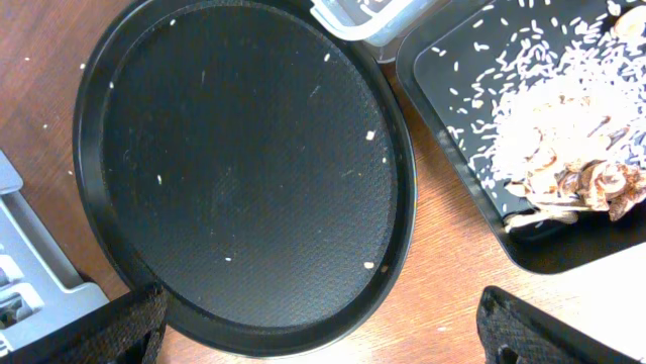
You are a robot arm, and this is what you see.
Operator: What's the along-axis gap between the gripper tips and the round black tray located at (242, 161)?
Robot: 8.7 in
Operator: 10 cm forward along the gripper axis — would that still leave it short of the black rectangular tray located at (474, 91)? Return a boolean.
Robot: True
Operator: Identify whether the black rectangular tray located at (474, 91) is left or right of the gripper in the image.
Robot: Right
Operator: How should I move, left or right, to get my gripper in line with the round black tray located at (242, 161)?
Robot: Left
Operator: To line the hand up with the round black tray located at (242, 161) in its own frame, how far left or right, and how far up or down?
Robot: 3.0 in left, 1.7 in down
